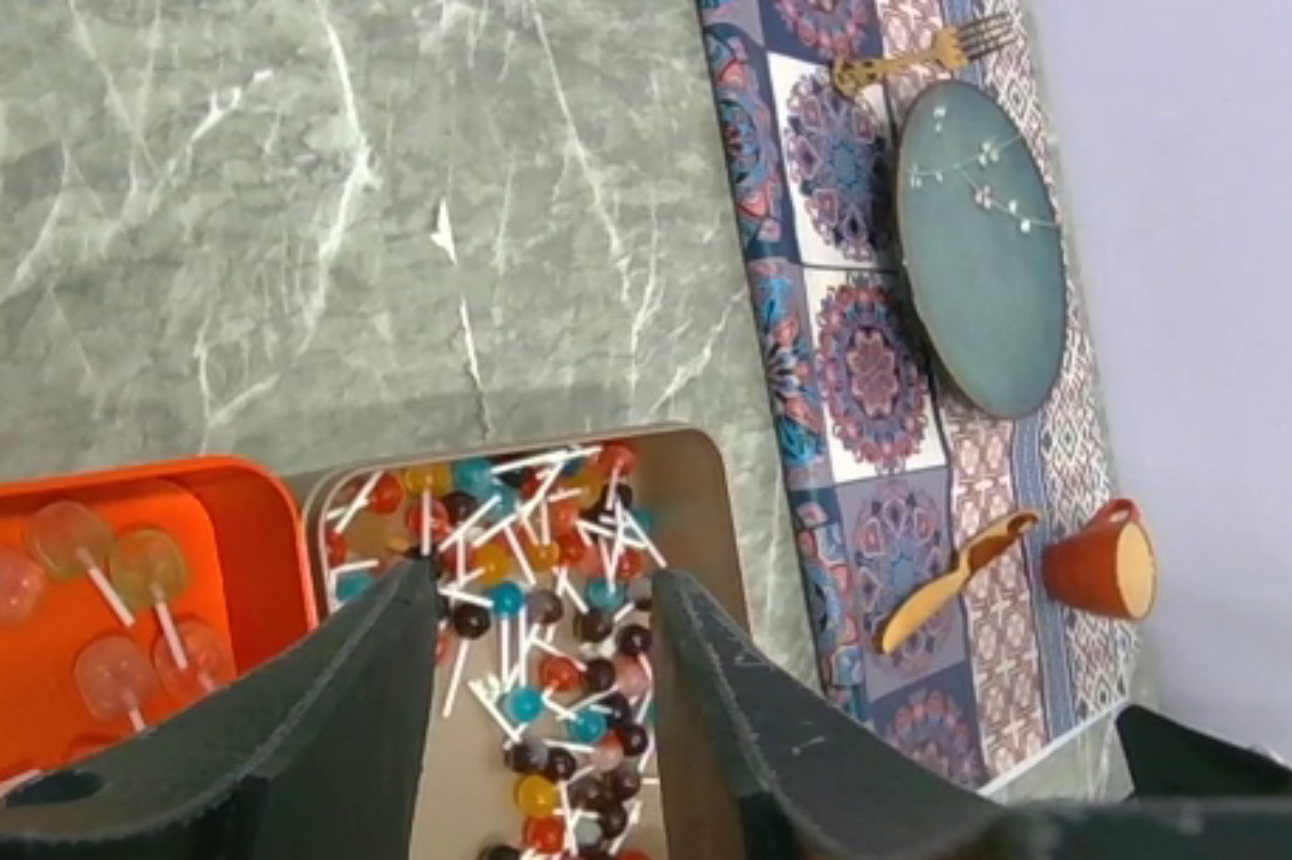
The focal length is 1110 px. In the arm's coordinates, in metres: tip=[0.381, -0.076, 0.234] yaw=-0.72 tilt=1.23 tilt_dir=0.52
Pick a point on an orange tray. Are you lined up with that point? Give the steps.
Orange tray: at (15, 714)
Where the gripper would land, going straight down: (44, 645)
Offset right in the picture: about -0.006 m
Offset up in the picture: about -0.019 m
Picture right, in the arm's axes = (cos(yaw), sin(yaw)) = (cos(-0.72), sin(-0.72)) = (0.752, -0.659)
Picture up, in the arm's axes = (-sin(yaw), cos(yaw)) = (0.659, 0.752)
Move = offset right * picture right + offset up * picture up = -0.006 * (0.752, -0.659) + (-0.019) * (0.659, 0.752) = (-0.017, -0.010) m
Goal = tip + move = (0.381, -0.076) + (-0.017, -0.010) = (0.364, -0.086) m
Length of the move = sqrt((-0.017)^2 + (-0.010)^2) = 0.01972 m
Lined up (within 0.02 m)? 0.01972 < 0.02, so yes
